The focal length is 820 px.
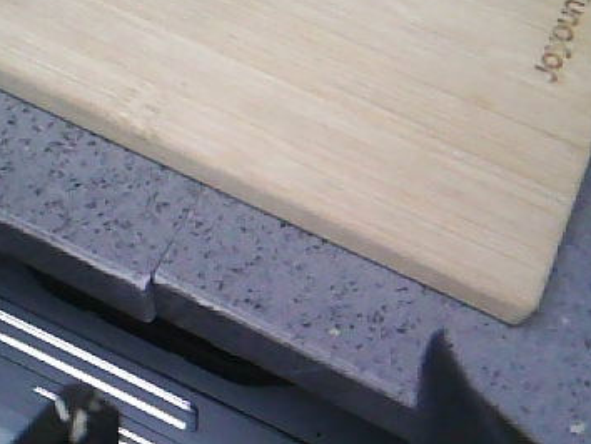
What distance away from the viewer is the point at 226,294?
0.268 m

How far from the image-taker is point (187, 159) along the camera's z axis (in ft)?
0.901

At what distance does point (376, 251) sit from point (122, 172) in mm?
91

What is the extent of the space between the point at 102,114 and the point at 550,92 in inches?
6.12

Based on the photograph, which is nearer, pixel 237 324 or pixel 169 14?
pixel 237 324

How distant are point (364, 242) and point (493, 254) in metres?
0.041

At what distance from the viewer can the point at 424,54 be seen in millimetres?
295

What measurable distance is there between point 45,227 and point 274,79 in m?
0.093

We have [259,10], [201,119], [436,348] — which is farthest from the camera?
[259,10]

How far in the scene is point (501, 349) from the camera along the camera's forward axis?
27.0 cm

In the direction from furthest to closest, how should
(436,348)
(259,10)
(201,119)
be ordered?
(259,10)
(201,119)
(436,348)

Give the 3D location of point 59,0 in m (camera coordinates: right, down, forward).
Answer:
(-0.085, -0.080, 0.292)

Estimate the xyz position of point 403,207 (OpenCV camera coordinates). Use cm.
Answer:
(3.5, -0.5, 27.0)

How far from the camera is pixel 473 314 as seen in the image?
0.273m

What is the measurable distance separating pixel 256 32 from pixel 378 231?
0.086 meters

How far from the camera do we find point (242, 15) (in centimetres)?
29.6

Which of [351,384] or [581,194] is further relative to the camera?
[581,194]

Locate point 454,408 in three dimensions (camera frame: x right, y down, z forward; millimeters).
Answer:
(19, 22, 101)

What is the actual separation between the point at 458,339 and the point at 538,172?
0.062 metres

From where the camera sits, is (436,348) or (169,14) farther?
(169,14)

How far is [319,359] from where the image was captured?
0.862ft

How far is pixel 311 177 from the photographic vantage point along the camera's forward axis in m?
0.272

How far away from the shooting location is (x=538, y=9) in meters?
0.309
